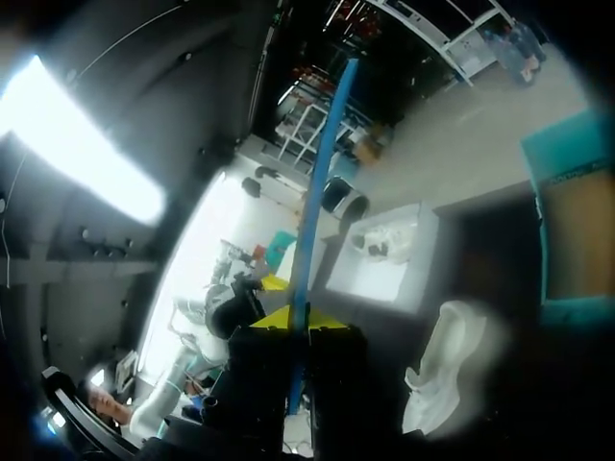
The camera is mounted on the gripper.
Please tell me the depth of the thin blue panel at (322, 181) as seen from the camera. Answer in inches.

3.8 in

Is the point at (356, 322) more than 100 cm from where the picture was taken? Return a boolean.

false

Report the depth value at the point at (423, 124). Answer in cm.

208.8 cm

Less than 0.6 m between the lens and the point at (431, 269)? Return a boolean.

true

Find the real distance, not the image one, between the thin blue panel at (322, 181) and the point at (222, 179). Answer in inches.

198.6 in

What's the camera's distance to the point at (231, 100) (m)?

3.355 m

